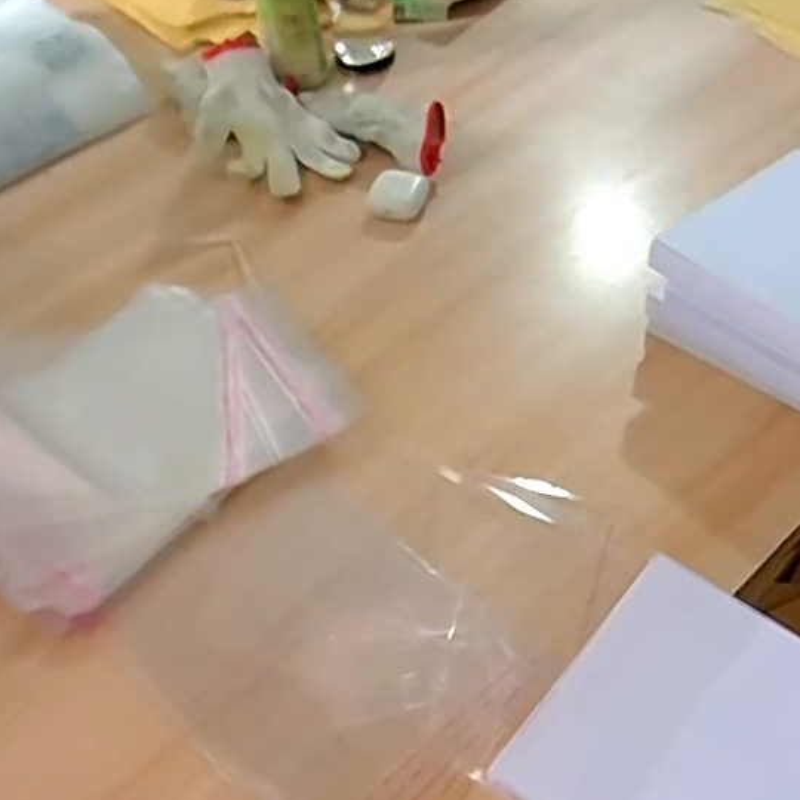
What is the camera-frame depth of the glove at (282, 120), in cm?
82.9
